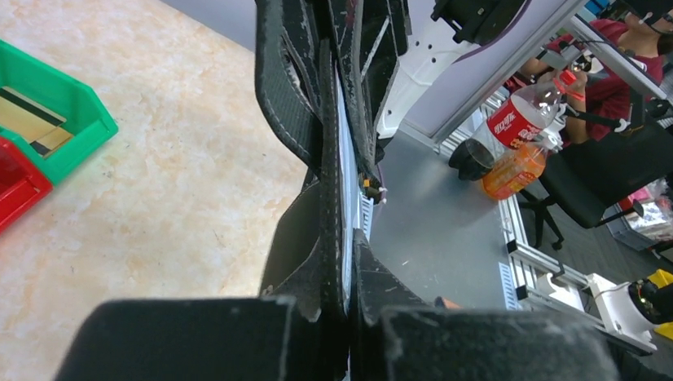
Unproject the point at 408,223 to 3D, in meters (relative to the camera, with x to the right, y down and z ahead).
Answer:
(0.150, 0.068, 0.727)

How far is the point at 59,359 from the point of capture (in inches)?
14.11

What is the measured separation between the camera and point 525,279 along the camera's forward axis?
80.7 cm

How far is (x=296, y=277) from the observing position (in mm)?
92

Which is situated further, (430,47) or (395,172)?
(395,172)

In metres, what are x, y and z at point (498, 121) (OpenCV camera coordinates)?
(0.372, -0.159, 0.798)

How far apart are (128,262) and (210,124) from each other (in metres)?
0.28

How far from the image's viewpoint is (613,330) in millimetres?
845

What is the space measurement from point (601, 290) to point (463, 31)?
32.11 inches

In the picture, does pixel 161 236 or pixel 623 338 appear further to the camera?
pixel 623 338

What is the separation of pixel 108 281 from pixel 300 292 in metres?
0.43

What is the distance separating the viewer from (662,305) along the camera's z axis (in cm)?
78.7

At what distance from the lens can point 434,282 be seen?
664 millimetres

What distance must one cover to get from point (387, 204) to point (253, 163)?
0.28 metres

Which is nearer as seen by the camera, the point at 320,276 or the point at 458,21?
the point at 320,276

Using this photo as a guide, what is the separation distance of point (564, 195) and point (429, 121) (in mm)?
1726

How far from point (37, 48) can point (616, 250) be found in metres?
4.00

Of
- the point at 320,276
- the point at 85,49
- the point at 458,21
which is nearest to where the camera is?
the point at 320,276

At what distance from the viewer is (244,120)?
0.67 m

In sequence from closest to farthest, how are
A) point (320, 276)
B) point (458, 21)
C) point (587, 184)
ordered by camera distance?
point (320, 276)
point (458, 21)
point (587, 184)

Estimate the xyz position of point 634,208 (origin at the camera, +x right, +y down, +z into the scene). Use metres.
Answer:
(2.323, 0.140, 2.662)

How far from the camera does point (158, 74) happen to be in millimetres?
636

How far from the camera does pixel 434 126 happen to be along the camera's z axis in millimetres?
951
